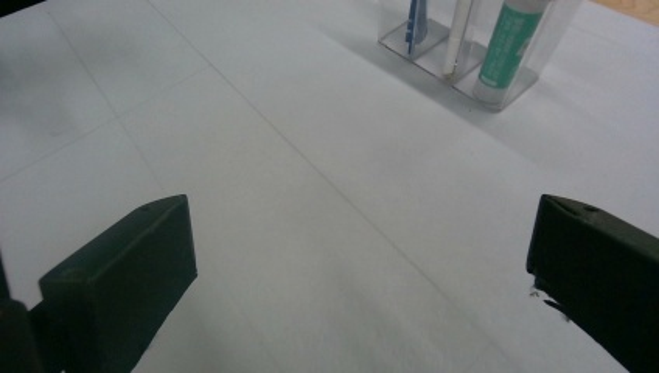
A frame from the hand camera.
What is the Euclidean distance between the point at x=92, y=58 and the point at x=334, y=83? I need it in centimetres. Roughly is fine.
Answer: Best guess: 25 cm.
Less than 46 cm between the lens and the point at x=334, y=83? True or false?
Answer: true
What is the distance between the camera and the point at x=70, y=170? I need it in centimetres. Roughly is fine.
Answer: The point at x=70, y=170 sits about 26 cm away.
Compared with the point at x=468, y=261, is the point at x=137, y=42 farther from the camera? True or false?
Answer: true
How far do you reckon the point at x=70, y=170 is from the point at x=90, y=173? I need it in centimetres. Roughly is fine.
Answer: Close to 2 cm.
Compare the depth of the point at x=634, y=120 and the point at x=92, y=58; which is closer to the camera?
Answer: The point at x=634, y=120 is in front.
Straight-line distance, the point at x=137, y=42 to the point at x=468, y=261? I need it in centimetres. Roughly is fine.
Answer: The distance is about 36 cm.
